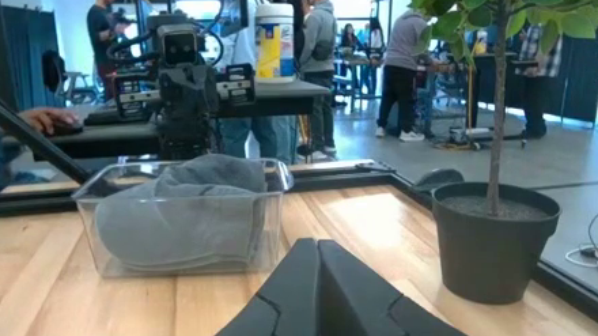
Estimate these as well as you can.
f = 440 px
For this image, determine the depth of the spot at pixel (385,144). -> 443.4 cm
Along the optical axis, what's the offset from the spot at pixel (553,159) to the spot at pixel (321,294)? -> -398.1 cm
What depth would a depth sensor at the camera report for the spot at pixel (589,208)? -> 293.6 cm
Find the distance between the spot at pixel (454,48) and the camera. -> 42.7 cm
